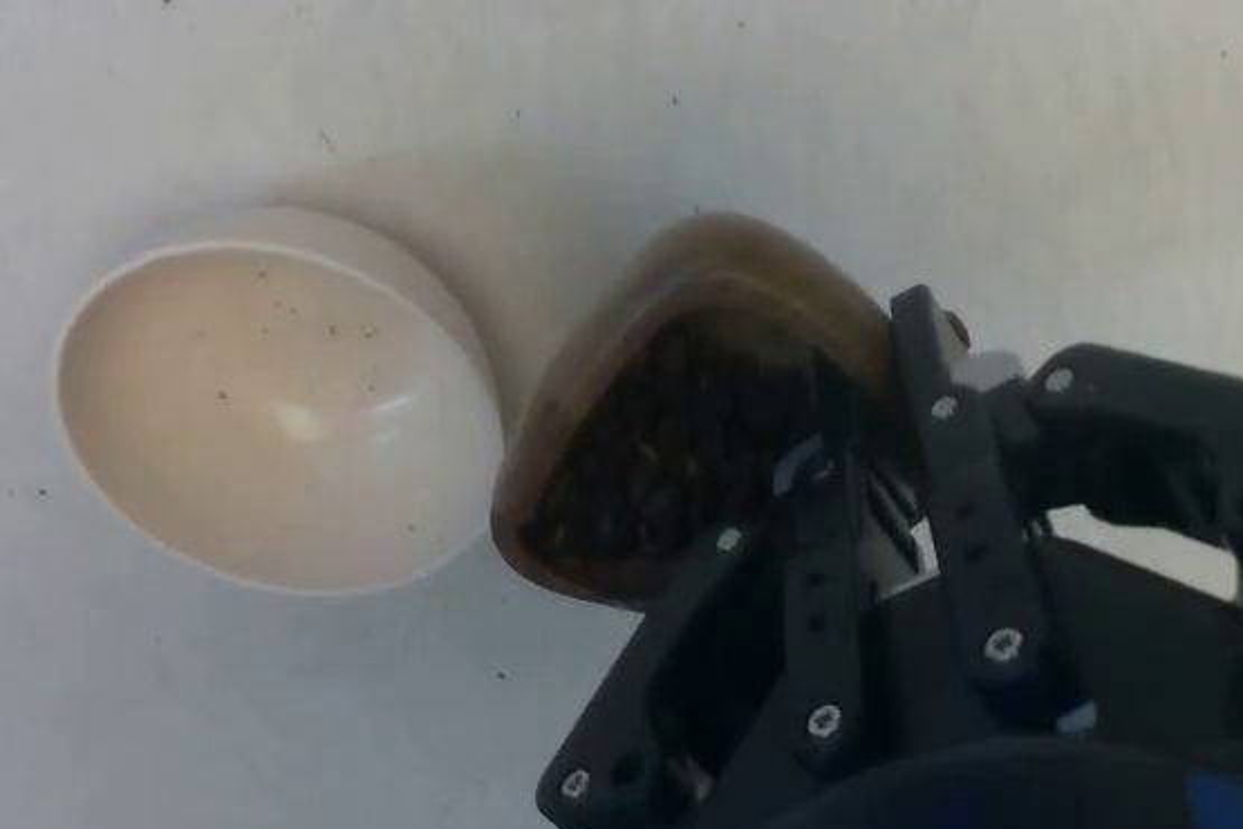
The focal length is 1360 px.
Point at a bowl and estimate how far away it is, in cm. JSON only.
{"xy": [269, 402], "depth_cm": 42.0}
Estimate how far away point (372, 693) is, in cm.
52.3
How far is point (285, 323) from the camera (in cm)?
40.7
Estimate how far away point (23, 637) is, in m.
0.51
